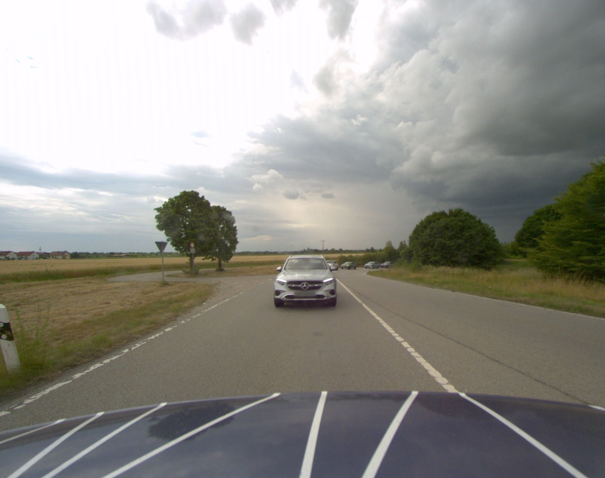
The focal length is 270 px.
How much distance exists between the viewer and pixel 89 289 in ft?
55.6

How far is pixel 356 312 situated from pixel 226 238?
29.2 meters

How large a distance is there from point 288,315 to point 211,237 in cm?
2332

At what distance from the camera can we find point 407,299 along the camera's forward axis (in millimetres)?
10099

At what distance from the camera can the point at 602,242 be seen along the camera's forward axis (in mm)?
11240

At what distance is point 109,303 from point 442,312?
12.6 metres

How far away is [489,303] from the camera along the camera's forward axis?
29.4ft

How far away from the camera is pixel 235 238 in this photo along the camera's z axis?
1309 inches

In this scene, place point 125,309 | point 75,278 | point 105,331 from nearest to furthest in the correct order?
point 105,331 → point 125,309 → point 75,278

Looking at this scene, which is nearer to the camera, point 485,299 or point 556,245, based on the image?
point 485,299

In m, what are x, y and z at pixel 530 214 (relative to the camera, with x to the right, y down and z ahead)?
(38.14, -4.12, 41.87)

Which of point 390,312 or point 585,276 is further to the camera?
point 585,276

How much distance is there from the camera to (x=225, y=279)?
2161 cm

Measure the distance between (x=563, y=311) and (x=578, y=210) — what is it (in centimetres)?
871

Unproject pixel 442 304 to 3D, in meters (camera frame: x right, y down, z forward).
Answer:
(4.81, 2.25, 8.66)

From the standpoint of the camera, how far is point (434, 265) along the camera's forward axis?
91.3ft

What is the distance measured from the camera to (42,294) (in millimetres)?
14797

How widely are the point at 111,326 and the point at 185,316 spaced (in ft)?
5.65

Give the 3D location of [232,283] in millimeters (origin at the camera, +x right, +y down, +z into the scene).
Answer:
(-4765, 3093, 18942)

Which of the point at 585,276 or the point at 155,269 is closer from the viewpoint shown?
the point at 585,276

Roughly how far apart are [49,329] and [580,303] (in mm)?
15591

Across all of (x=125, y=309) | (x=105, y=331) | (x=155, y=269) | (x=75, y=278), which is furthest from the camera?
(x=155, y=269)

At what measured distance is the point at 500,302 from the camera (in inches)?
354
